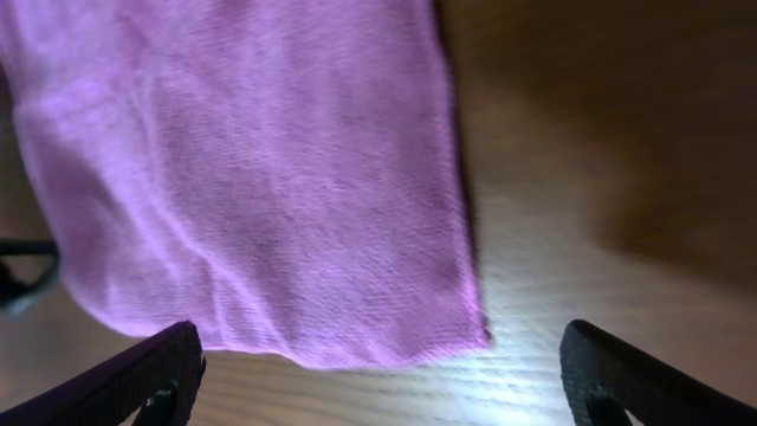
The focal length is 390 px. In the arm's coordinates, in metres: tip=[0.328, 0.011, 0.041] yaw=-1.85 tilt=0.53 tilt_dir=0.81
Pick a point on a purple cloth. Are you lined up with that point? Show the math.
Purple cloth: pixel (234, 123)
Where the gripper would land: (440, 282)
Offset right in the image ≈ -0.098 m
Offset up in the image ≈ 0.057 m
Image right, in the arm's axes = (cos(yaw), sin(yaw)) = (cos(-1.85), sin(-1.85)) = (-0.276, -0.961)
Image up, in the arm's axes = (-sin(yaw), cos(yaw)) = (0.961, -0.276)
Move = offset right · image right + offset up · image up = -0.098 · (-0.276, -0.961) + 0.057 · (0.961, -0.276) = (0.082, 0.078) m
New position = tip + move = (0.328, 0.011) + (0.082, 0.078) = (0.410, 0.089) m
Distance to move = √(0.082² + 0.078²) = 0.113 m
Lined up (within 0.02 m)? 0.113 ≥ 0.02, so no
